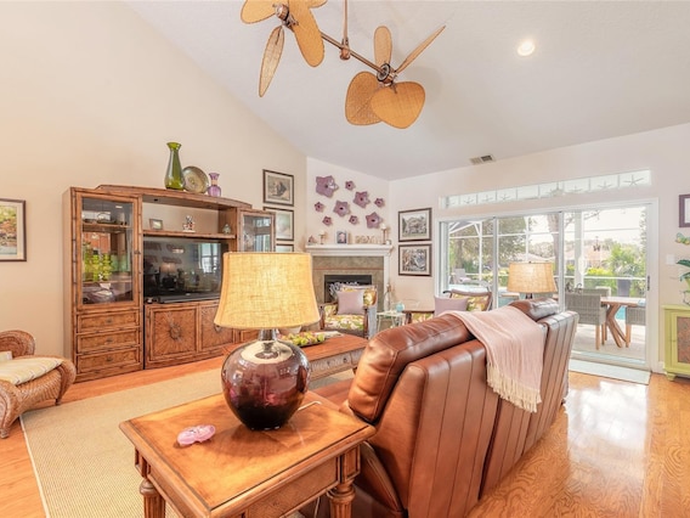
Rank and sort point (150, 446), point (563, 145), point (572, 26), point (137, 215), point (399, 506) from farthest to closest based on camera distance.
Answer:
point (563, 145), point (137, 215), point (572, 26), point (399, 506), point (150, 446)

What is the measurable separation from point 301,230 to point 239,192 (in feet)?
3.84

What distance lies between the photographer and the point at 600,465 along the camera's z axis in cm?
221

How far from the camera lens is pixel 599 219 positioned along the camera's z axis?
452cm

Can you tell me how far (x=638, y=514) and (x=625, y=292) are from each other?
10.8 ft

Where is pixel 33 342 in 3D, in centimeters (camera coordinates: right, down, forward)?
(-275, 73, 295)

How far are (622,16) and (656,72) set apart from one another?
84 centimetres

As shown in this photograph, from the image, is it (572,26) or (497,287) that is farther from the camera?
(497,287)

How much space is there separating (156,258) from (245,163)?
1.83m

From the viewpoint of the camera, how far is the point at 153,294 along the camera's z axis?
13.3 ft

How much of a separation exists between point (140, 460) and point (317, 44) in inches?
93.7

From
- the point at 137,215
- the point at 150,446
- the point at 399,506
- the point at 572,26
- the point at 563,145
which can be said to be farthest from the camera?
the point at 563,145

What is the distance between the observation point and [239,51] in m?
3.96

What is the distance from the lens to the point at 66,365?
2.75 meters

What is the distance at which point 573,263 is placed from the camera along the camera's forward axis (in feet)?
15.4

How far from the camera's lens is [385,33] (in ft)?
8.15

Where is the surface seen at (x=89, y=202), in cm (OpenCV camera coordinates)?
(-257, -57, 338)

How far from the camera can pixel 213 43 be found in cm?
394

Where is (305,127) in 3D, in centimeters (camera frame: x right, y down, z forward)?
(-57, -188, 496)

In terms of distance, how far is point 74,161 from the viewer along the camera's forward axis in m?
3.59

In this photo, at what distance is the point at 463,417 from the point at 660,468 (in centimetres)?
170

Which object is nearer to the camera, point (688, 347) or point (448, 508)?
point (448, 508)

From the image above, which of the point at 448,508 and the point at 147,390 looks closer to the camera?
the point at 448,508
